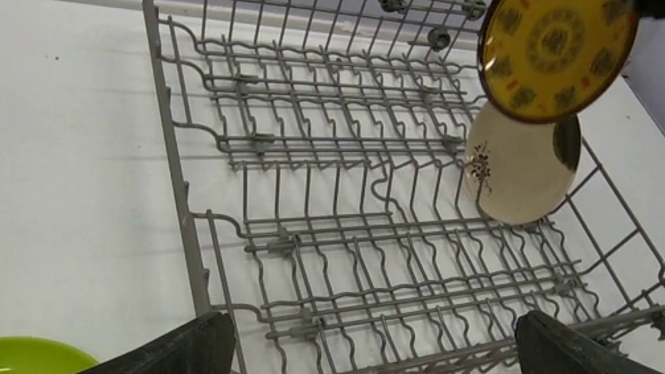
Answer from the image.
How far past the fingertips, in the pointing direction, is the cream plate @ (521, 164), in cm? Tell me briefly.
34.2cm or so.

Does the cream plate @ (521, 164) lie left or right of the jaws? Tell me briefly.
That's right.

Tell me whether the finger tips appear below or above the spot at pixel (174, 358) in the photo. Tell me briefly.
The finger tips appear above the spot at pixel (174, 358) in the photo.

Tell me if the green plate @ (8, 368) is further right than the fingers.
no

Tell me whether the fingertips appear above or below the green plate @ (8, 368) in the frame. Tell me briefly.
The fingertips appear above the green plate @ (8, 368) in the frame.

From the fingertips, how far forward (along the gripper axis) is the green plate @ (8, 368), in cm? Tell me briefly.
7.5cm ahead.

